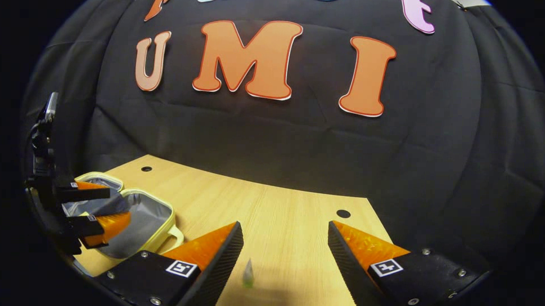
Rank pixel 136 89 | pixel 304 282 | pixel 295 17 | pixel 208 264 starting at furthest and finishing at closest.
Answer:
pixel 136 89 > pixel 295 17 > pixel 304 282 > pixel 208 264

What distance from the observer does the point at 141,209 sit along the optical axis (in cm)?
42.6

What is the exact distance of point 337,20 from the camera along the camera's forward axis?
1.354 ft

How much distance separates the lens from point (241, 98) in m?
0.590

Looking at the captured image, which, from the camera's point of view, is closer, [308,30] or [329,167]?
[308,30]

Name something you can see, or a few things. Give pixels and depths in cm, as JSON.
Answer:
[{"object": "table", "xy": [281, 207], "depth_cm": 60.5}, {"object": "open suitcase", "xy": [146, 218], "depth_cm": 40.2}, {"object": "tube", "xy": [248, 274], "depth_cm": 32.7}]

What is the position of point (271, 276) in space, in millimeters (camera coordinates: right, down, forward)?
(-8, 325, 327)

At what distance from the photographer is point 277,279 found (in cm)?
31.8

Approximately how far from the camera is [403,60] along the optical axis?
0.415m

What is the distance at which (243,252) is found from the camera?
1.292ft

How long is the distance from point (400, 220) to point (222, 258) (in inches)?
36.28

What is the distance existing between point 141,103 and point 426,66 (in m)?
1.220

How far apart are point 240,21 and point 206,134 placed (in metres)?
0.509

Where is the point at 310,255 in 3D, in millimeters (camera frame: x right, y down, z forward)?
(93, 308, 399)

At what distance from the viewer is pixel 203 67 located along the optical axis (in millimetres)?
561

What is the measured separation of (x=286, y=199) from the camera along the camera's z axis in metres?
0.656

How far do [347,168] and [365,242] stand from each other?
22.20 inches

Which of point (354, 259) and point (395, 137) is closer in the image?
point (354, 259)
